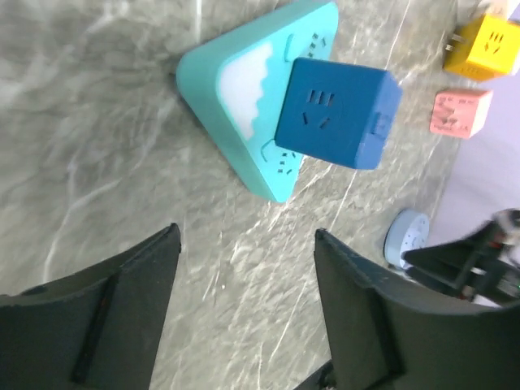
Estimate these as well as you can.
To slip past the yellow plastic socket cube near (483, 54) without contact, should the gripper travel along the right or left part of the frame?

left

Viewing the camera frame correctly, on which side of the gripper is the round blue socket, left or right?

right

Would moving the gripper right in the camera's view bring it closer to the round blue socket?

yes

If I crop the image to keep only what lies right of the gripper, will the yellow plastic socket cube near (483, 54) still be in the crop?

yes

